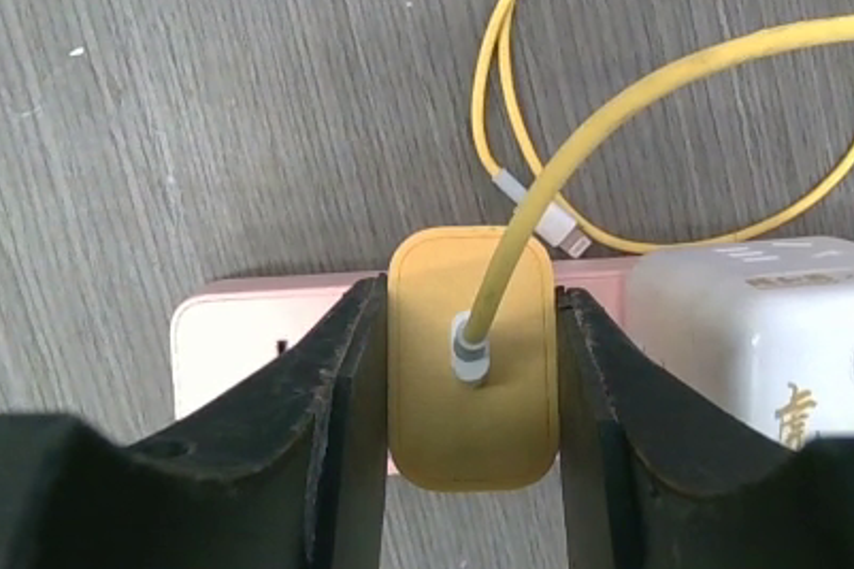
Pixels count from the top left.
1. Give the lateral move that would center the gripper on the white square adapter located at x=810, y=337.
5.5 centimetres right
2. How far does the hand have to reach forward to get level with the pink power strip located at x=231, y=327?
Around 1.2 centimetres
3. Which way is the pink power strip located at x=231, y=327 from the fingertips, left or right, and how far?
5.3 centimetres left
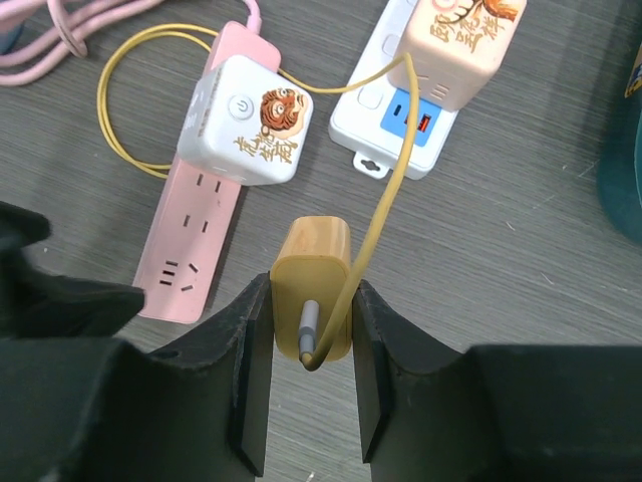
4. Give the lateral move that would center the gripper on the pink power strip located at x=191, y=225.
8.3 centimetres left
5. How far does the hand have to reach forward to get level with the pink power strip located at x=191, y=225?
Around 8.9 centimetres
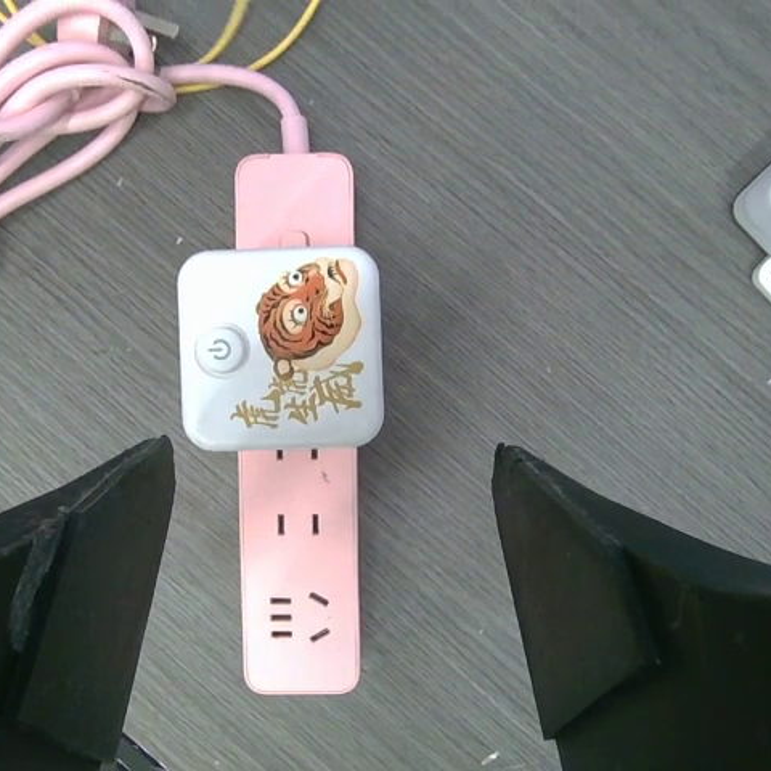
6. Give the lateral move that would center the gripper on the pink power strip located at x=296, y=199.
1.5 centimetres left
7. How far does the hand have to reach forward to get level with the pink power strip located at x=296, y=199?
Around 11.7 centimetres
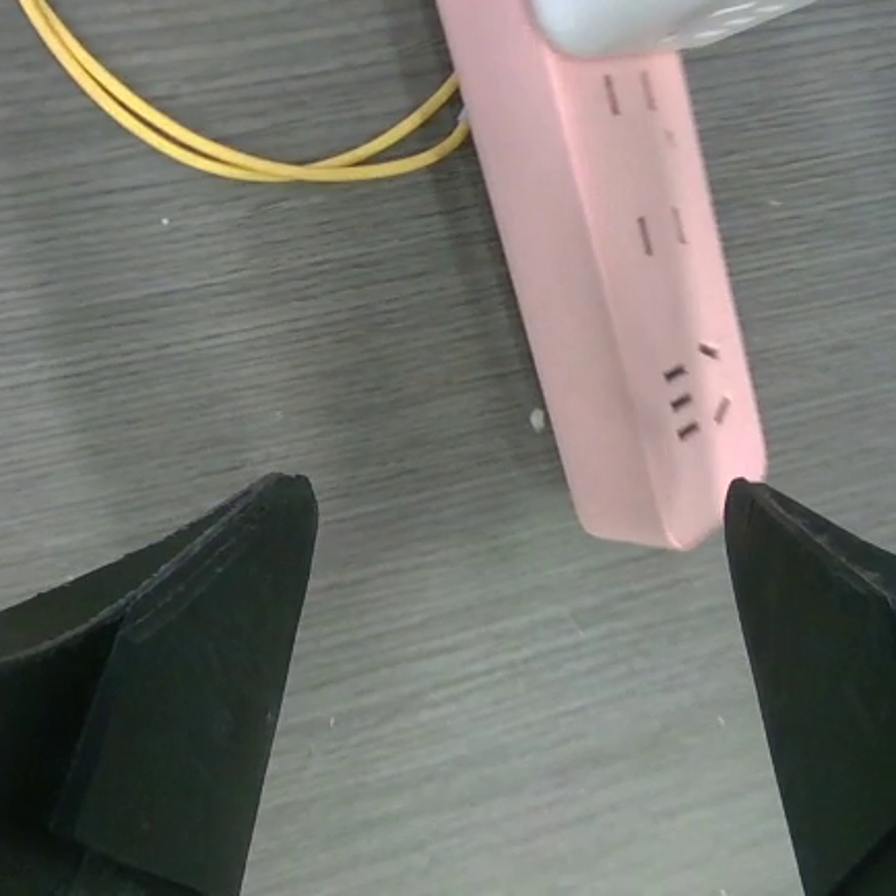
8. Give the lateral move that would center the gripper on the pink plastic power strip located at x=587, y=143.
1.4 centimetres right
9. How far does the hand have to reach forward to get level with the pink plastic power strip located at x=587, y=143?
Around 5.7 centimetres
